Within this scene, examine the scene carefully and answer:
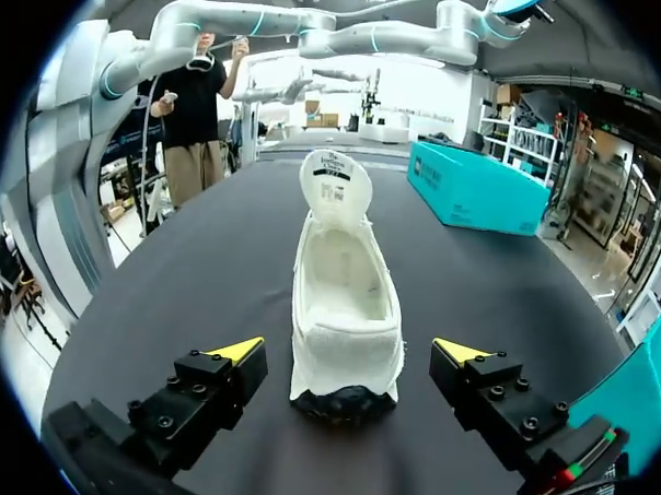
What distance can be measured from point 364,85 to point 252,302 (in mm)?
1734

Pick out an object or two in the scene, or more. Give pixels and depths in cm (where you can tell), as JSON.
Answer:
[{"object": "shoe", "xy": [344, 297]}, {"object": "teal box", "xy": [475, 187], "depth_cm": 39.3}]

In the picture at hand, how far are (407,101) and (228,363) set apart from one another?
4797 mm

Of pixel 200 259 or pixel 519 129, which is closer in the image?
pixel 200 259

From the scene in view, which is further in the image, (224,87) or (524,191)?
(224,87)

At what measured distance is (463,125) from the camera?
364.6cm

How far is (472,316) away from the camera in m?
0.241

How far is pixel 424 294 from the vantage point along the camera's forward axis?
0.914 ft

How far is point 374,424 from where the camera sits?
0.147m

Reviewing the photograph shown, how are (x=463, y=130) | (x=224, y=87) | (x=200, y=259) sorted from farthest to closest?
1. (x=463, y=130)
2. (x=224, y=87)
3. (x=200, y=259)

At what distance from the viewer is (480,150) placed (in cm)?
353.3

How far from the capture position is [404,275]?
31.0cm

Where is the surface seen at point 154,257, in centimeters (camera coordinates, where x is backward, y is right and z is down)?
(-33.9, -33.1, 1.3)

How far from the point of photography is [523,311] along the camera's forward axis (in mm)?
236

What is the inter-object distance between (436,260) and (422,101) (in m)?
4.617

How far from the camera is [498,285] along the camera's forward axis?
286 millimetres

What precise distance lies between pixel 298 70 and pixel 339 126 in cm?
308.7

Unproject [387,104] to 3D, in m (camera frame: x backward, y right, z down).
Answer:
(-3.695, 1.032, -2.765)
